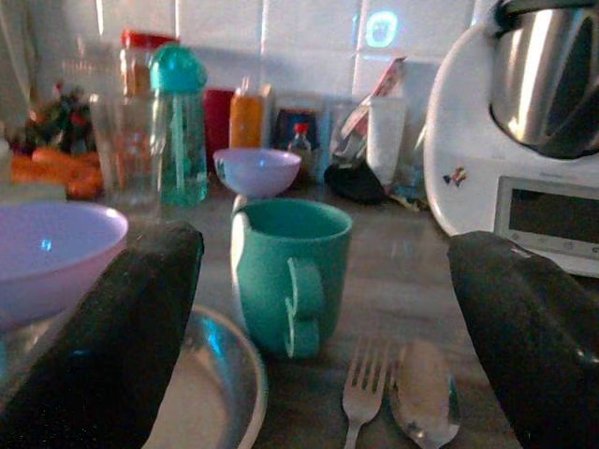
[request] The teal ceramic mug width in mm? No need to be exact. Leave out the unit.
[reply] 69
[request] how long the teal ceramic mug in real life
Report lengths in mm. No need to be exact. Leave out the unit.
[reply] 108
